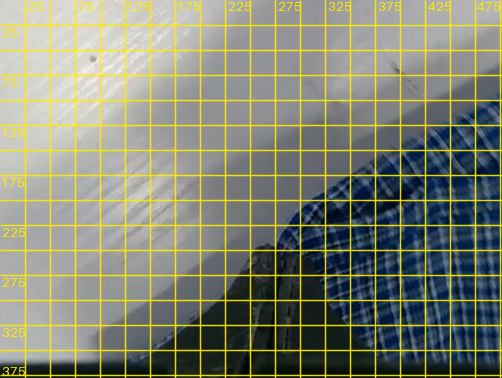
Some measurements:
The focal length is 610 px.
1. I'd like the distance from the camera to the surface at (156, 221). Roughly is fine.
8 in
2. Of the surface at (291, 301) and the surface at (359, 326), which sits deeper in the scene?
The surface at (359, 326)
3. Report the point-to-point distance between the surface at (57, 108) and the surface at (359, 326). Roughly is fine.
4 in
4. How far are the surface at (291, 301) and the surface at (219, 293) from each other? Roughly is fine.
4 in
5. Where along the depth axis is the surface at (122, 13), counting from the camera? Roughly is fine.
7 in
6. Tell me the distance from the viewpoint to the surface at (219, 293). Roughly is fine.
8 in
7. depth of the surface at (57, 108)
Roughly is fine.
7 in
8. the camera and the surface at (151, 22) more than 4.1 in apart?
Yes
